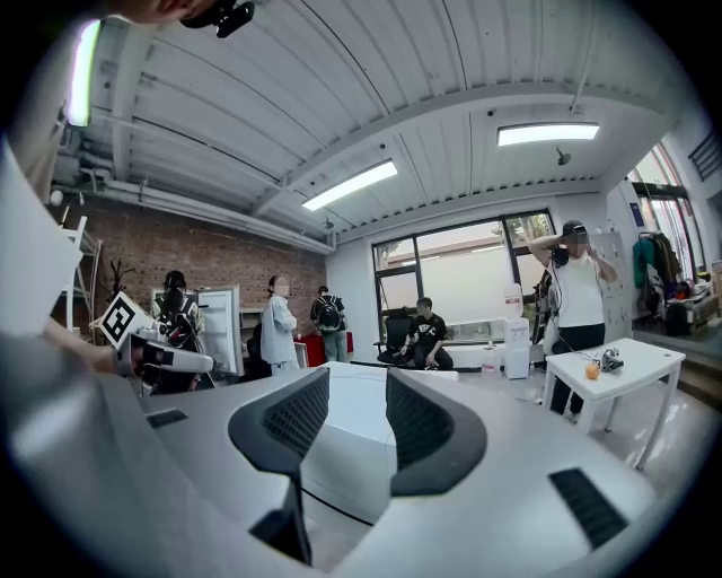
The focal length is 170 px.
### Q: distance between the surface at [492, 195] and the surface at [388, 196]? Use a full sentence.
A straight line from the surface at [492, 195] to the surface at [388, 196] would be 1.81 m long.

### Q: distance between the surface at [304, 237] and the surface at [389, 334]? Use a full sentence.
A straight line from the surface at [304, 237] to the surface at [389, 334] would be 2.32 m long.

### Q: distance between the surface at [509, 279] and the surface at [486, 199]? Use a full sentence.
A straight line from the surface at [509, 279] to the surface at [486, 199] would be 1.45 m long.

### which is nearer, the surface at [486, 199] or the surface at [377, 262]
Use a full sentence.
Comparing how far the surface at [486, 199] and the surface at [377, 262] are from the camera, the nearer is the surface at [486, 199].

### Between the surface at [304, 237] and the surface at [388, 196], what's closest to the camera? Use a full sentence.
Comparing the surface at [304, 237] and the surface at [388, 196], the smaller distance from the camera belongs to the surface at [388, 196].

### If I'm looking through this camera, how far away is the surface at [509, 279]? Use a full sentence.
The distance between the lens and the surface at [509, 279] is 2.47 m.

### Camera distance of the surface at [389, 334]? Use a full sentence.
The surface at [389, 334] appears at a camera distance of 2.82 m.

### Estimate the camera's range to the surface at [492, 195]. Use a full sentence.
In camera coordinates, the surface at [492, 195] has a depth of 2.28 m.

